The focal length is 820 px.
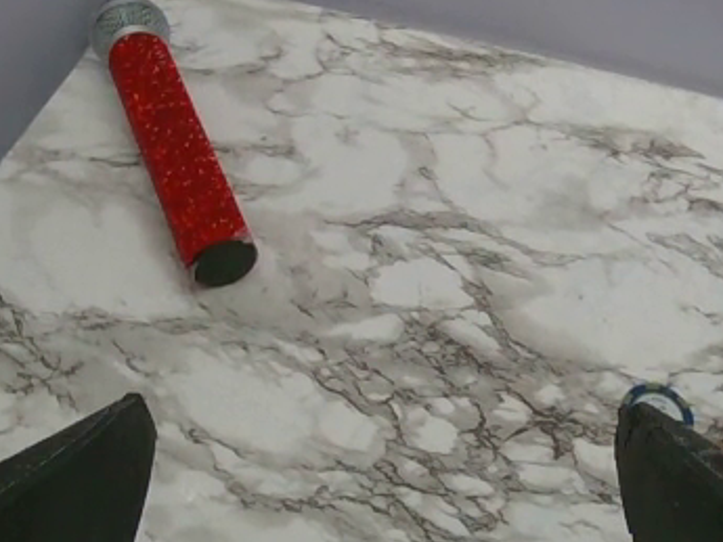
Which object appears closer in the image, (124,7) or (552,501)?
(552,501)

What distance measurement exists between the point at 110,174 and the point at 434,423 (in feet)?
0.83

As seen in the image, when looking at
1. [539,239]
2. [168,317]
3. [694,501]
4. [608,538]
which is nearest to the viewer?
[694,501]

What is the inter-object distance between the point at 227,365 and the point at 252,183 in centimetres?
13.6

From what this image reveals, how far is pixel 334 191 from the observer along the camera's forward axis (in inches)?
20.49

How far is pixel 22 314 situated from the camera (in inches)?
17.43

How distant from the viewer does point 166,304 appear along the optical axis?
45.4 cm

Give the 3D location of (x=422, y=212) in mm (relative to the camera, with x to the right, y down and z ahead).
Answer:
(38, -36, 514)

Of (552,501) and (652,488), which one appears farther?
(552,501)

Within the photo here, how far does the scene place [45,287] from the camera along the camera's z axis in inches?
17.92

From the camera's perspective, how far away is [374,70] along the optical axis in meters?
0.60

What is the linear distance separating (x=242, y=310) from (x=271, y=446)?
86 millimetres

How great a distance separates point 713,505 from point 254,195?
436 millimetres

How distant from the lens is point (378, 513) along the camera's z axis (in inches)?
15.06

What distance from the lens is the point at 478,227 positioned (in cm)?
50.9

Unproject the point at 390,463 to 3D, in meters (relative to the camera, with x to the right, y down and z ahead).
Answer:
(0.015, 0.095, 0.400)

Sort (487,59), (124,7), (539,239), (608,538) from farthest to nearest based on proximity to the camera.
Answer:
(487,59) > (124,7) > (539,239) > (608,538)

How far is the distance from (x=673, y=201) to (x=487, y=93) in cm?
15.5

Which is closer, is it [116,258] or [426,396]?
[426,396]

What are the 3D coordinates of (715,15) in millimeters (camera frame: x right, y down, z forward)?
(254, -183, 582)

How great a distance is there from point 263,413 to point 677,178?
0.33m

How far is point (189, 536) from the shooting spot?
37.0 centimetres

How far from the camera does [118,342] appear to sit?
1.430ft
